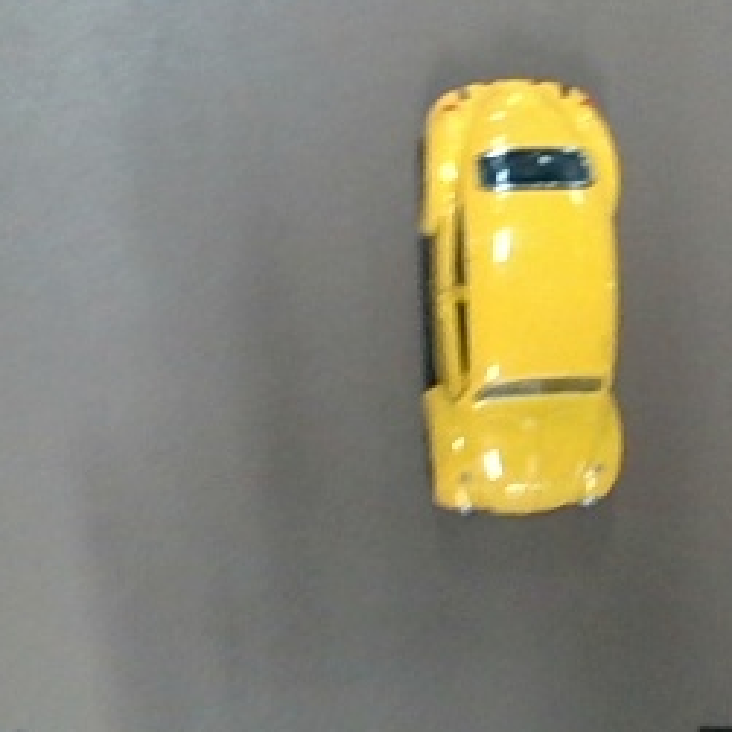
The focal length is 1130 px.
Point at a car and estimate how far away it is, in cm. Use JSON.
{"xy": [520, 296], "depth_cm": 26.2}
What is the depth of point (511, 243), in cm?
26.1
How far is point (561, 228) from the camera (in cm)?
26.3
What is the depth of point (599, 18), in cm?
28.4
